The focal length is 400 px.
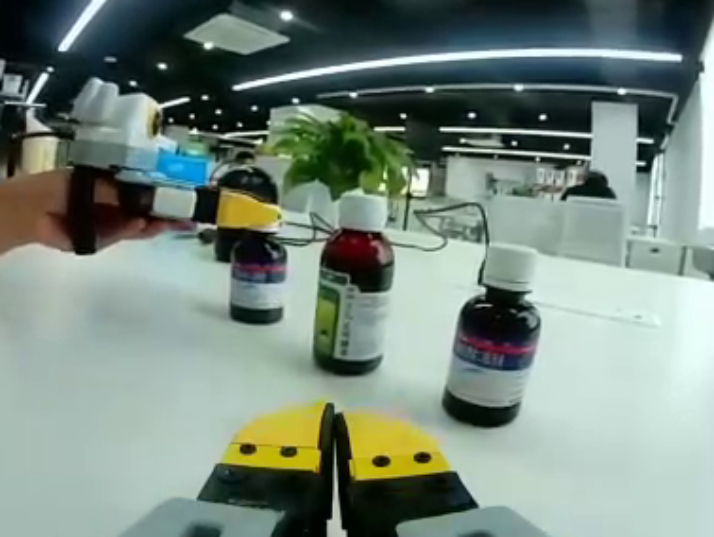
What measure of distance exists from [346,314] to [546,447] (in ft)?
0.47

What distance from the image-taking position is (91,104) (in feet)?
0.81

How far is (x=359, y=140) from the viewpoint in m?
0.92

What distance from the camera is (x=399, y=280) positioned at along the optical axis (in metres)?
0.56

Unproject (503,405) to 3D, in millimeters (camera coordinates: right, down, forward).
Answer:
(79, 76, 199)

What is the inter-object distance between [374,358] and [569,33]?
158.75 inches

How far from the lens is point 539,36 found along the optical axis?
3144 mm

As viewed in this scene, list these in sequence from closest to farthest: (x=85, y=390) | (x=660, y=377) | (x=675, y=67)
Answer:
(x=85, y=390), (x=660, y=377), (x=675, y=67)

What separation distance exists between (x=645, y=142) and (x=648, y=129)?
0.25m

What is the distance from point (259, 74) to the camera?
4.82 metres

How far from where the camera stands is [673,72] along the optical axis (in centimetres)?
301.9

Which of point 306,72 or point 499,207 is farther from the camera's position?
point 306,72

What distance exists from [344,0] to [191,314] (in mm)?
3731

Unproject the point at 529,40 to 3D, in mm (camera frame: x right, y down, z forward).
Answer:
(1758, -2210, 3245)

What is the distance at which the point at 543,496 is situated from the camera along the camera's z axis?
0.14m

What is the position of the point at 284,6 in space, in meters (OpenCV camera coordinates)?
(-0.721, -2.557, 3.282)

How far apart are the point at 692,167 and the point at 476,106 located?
3.04 metres

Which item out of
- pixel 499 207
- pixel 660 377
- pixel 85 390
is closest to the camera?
pixel 85 390

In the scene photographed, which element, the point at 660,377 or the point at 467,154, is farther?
the point at 467,154

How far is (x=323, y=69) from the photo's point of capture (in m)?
4.39

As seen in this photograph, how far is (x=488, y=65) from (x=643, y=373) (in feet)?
15.33

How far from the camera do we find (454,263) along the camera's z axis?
0.73m

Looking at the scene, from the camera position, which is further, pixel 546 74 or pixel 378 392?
pixel 546 74
